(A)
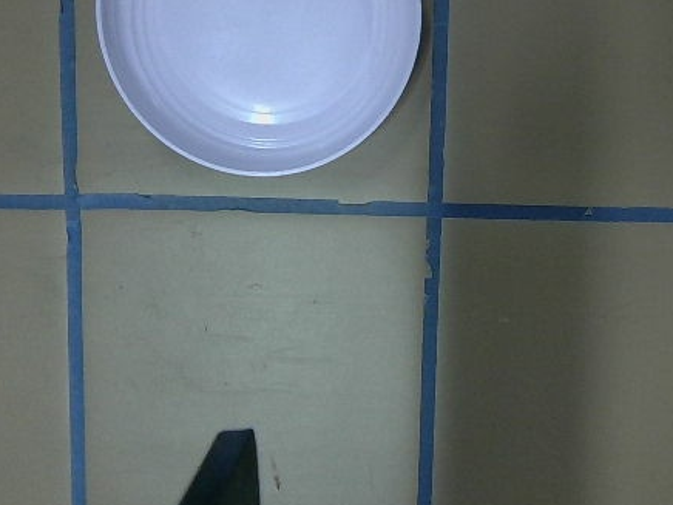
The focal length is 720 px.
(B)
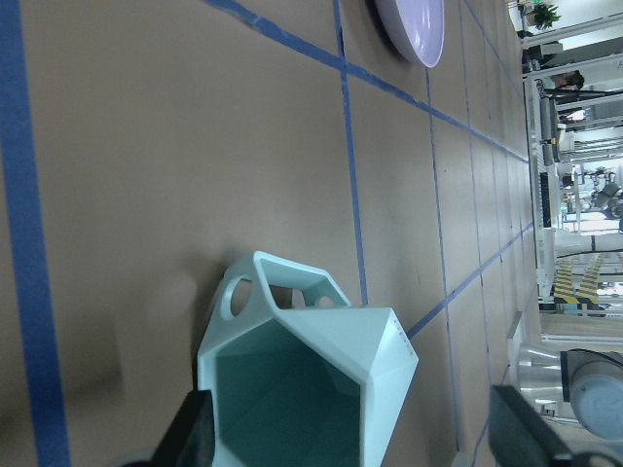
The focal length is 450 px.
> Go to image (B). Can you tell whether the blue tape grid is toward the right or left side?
left
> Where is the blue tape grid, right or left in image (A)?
right
